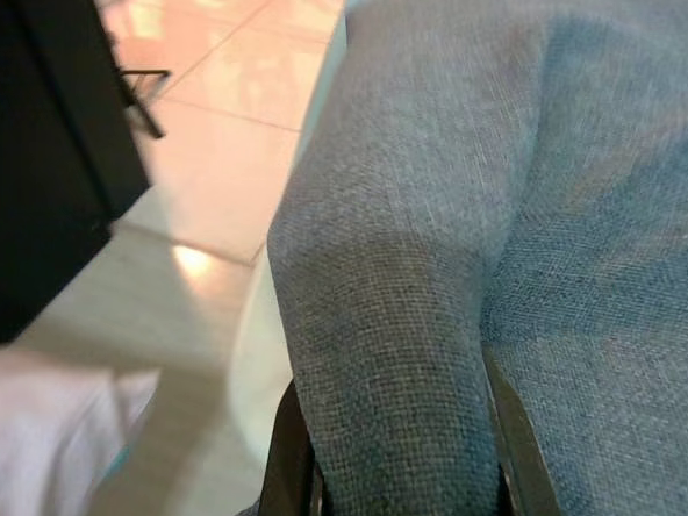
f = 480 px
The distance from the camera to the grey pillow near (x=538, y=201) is 119 millimeters.
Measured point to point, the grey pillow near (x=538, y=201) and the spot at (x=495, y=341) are 40 millimeters apart.
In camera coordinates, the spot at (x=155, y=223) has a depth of 1013 millimeters.
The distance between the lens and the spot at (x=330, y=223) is 89 millimeters.
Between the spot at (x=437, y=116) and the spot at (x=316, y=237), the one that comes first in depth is the spot at (x=316, y=237).
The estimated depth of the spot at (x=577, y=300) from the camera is 104 millimeters.
